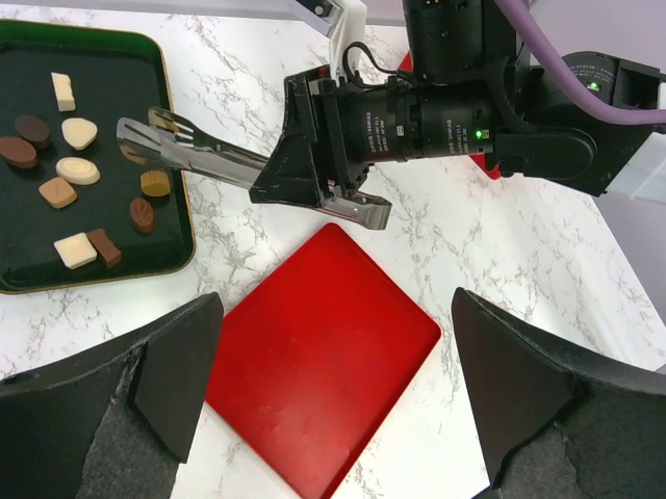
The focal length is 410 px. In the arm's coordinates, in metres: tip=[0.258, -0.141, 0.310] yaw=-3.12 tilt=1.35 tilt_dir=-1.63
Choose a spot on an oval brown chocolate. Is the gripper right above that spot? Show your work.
Oval brown chocolate: pixel (17, 151)
Going straight down, the gripper lands at: (231, 395)
Offset right in the image ≈ -0.233 m
Offset up in the image ≈ 0.211 m
Image right, in the arm's axes = (cos(yaw), sin(yaw)) = (cos(-3.12), sin(-3.12)) = (-1.000, -0.022)
Image up, in the arm's axes = (-sin(yaw), cos(yaw)) = (0.022, -1.000)
Move = offset right × image right + offset up × image up = -0.233 × (-1.000, -0.022) + 0.211 × (0.022, -1.000) = (0.238, -0.206) m
Goal = tip + move = (0.258, -0.141) + (0.238, -0.206) = (0.496, -0.347) m
Length of the move = √(0.238² + (-0.206)²) = 0.315 m
Lined up (within 0.02 m)? 0.315 ≥ 0.02, so no
